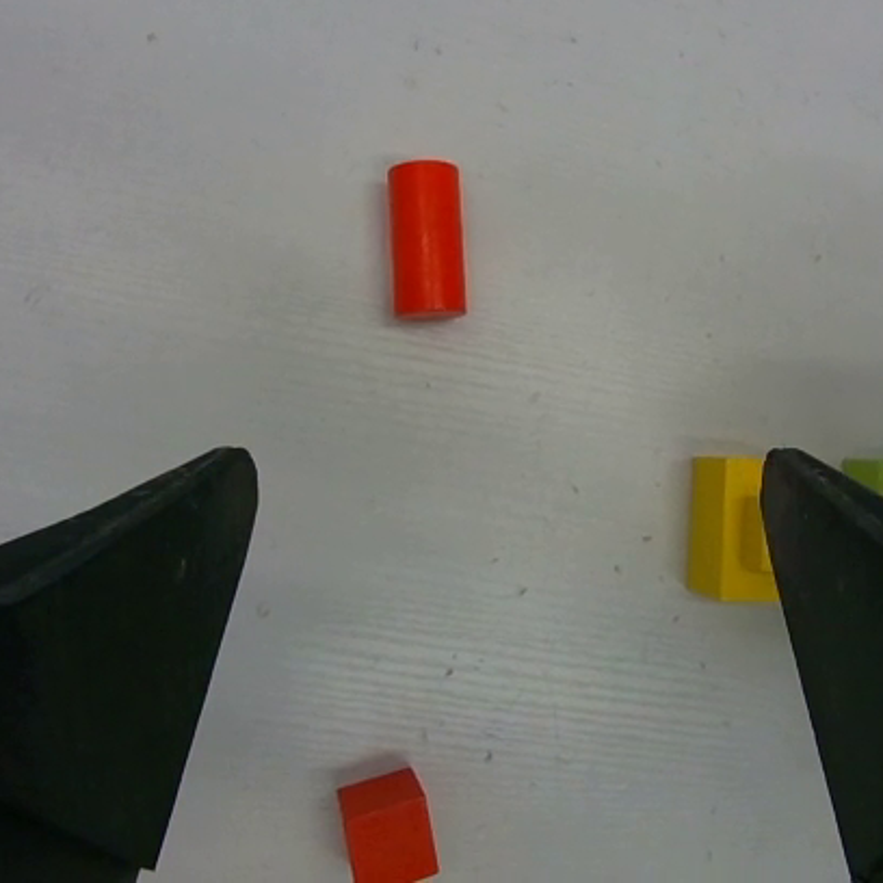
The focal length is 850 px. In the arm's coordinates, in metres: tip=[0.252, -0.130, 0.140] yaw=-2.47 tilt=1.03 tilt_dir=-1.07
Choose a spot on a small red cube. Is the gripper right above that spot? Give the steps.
Small red cube: at (386, 825)
Spot straight below the gripper: (397, 510)
Offset right in the image: about -0.002 m
Offset up in the image: about -0.094 m
Image right, in the arm's axes = (cos(yaw), sin(yaw)) = (cos(-2.47), sin(-2.47)) = (-0.783, -0.622)
Image up, in the arm's axes = (-sin(yaw), cos(yaw)) = (0.622, -0.783)
Move = offset right * image right + offset up * image up = -0.002 * (-0.783, -0.622) + (-0.094) * (0.622, -0.783) = (-0.057, 0.075) m
Goal = tip + move = (0.252, -0.130) + (-0.057, 0.075) = (0.195, -0.055) m
Distance to move = sqrt((-0.057)^2 + 0.075^2) = 0.094 m
Lined up (within 0.02 m)? 0.094 >= 0.02, so no
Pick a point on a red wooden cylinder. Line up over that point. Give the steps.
Red wooden cylinder: at (427, 239)
Spot straight below the gripper: (397, 510)
Offset right in the image: about 0.004 m
Offset up in the image: about 0.087 m
Image right, in the arm's axes = (cos(yaw), sin(yaw)) = (cos(-2.47), sin(-2.47)) = (-0.783, -0.622)
Image up, in the arm's axes = (-sin(yaw), cos(yaw)) = (0.622, -0.783)
Move = offset right * image right + offset up * image up = 0.004 * (-0.783, -0.622) + 0.087 * (0.622, -0.783) = (0.051, -0.071) m
Goal = tip + move = (0.252, -0.130) + (0.051, -0.071) = (0.303, -0.201) m
Distance to move = sqrt(0.051^2 + (-0.071)^2) = 0.087 m
Lined up before moving (within 0.02 m)? 0.087 >= 0.02, so no
